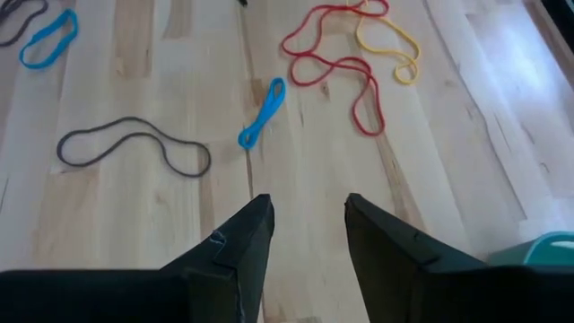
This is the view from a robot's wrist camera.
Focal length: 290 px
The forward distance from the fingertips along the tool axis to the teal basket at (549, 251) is 0.07 meters.
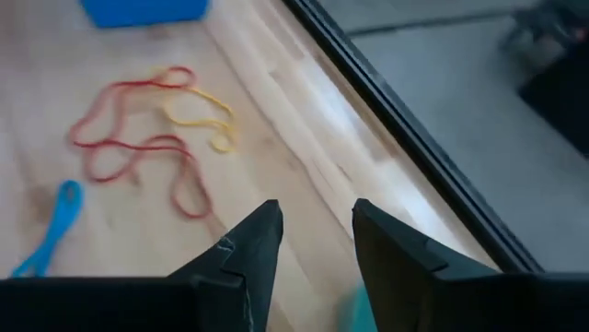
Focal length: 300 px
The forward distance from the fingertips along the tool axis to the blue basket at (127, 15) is 0.27 meters.
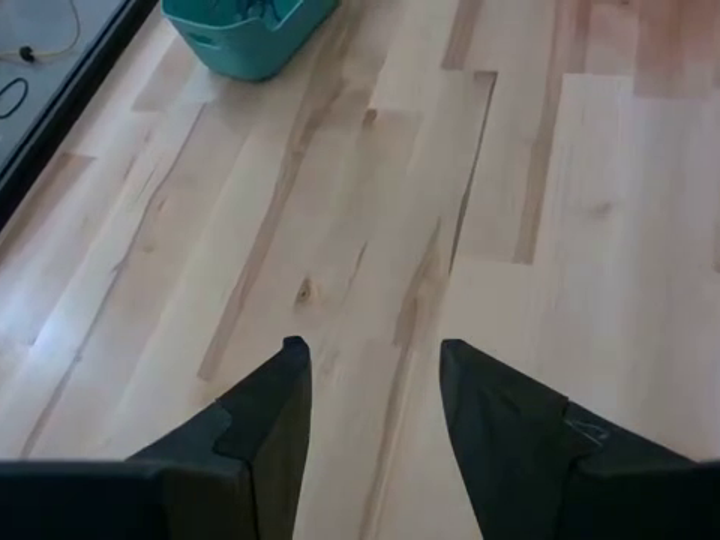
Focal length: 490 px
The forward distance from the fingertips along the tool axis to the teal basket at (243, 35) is 0.30 meters.
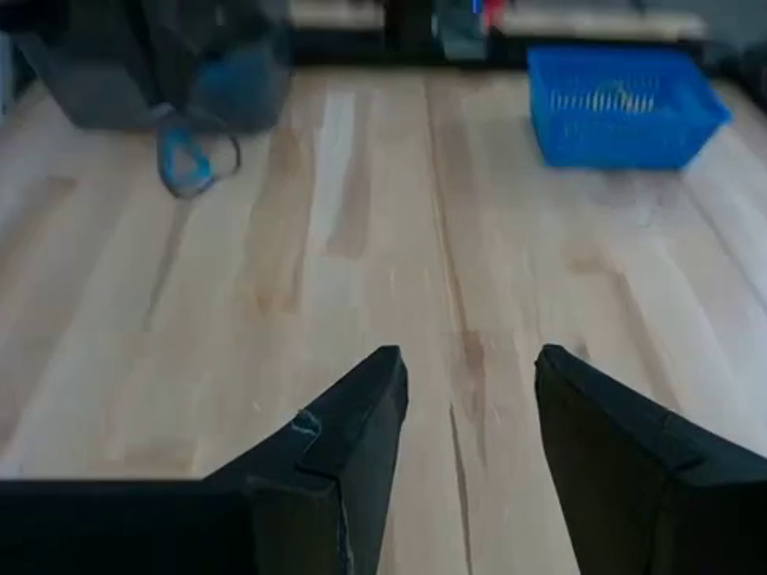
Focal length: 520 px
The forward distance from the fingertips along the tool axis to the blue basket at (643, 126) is 0.33 meters.
